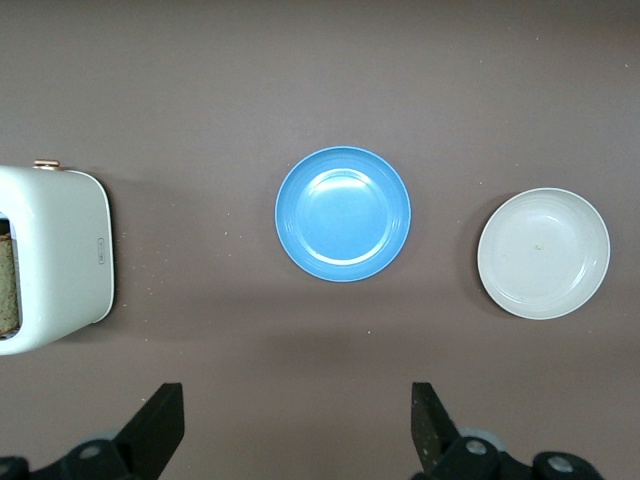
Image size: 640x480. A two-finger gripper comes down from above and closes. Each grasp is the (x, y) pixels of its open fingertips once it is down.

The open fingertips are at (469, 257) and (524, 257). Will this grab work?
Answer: Yes

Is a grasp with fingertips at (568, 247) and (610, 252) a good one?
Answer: Yes

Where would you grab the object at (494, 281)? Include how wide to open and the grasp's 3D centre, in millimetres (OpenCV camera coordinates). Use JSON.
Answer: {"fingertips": [[471, 271], [526, 249]], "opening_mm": 90, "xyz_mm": [271, 25, 596]}

